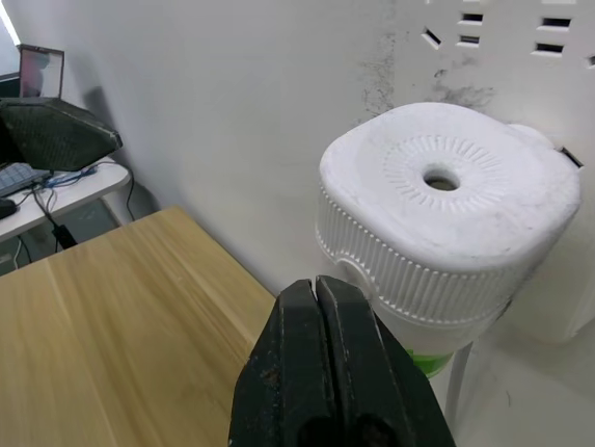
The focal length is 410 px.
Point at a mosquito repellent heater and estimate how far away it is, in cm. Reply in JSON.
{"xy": [447, 208], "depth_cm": 9.2}
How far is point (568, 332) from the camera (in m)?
0.152
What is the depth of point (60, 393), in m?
0.378
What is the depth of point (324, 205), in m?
0.105
